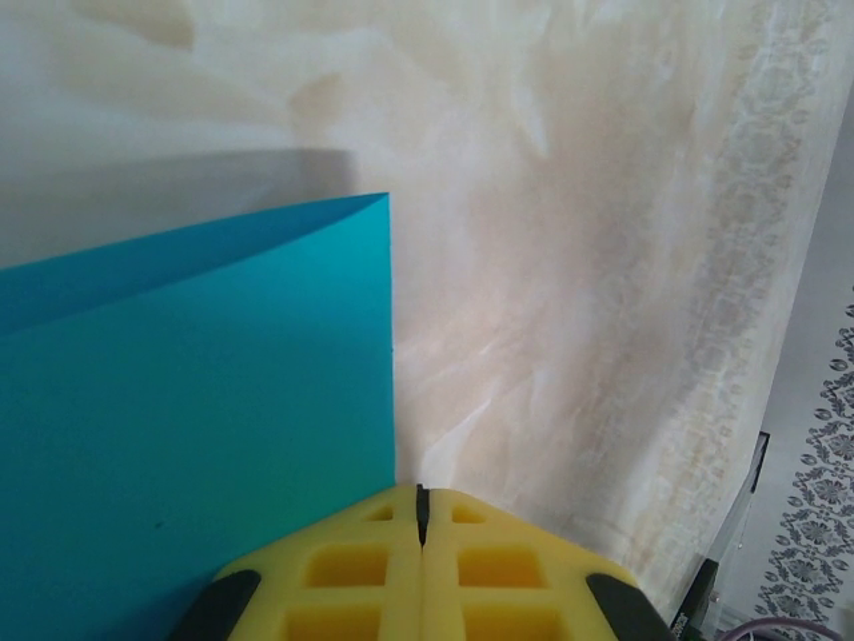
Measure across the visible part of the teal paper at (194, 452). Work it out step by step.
True span ≈ 4.2 cm
Edge pixels: (191, 228), (197, 590)
Span in the image = sqrt((197 - 191)^2 + (590 - 228)^2) = 362 px
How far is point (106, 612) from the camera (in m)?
0.053
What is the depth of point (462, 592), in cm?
6.0
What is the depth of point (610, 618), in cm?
5.5
